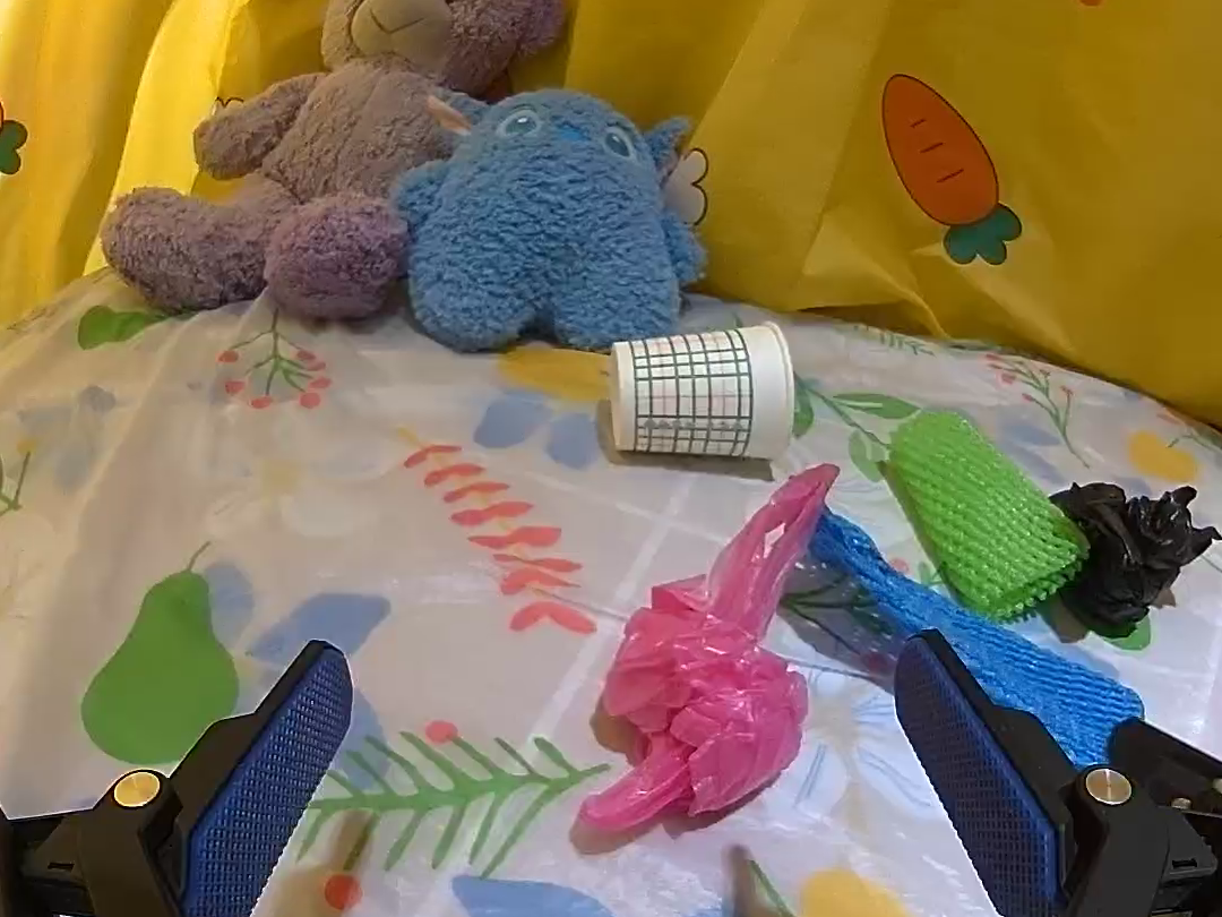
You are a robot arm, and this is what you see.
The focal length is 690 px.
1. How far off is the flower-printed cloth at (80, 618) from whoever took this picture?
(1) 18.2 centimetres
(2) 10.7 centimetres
1
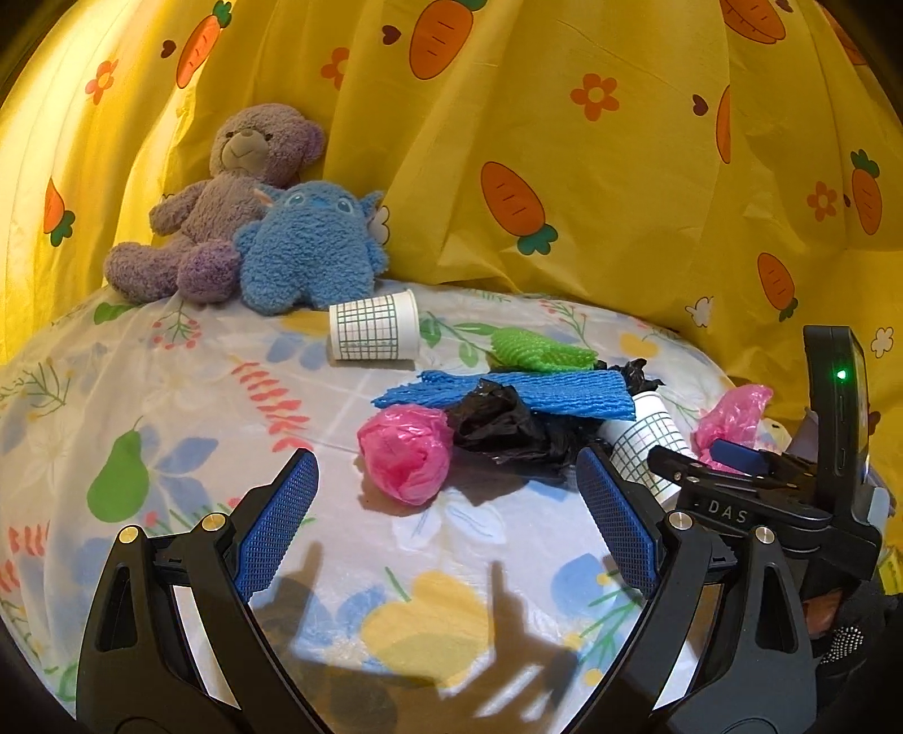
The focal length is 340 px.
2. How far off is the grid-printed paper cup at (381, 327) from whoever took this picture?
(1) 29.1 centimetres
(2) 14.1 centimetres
1
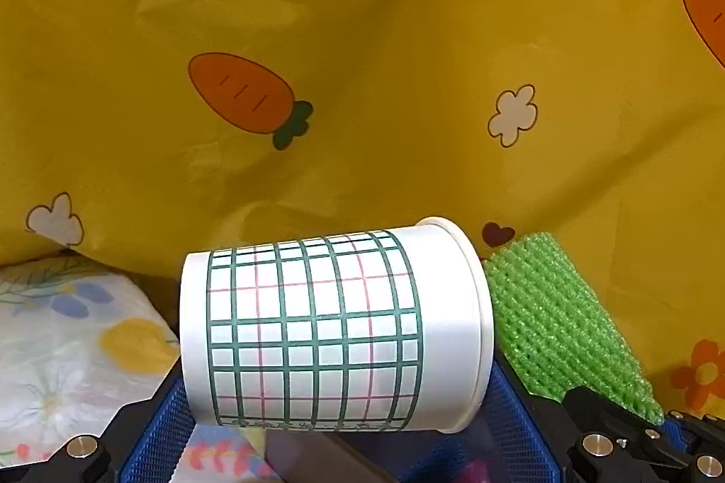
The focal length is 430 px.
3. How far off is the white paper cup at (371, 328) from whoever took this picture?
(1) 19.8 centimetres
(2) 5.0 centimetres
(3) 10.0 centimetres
3
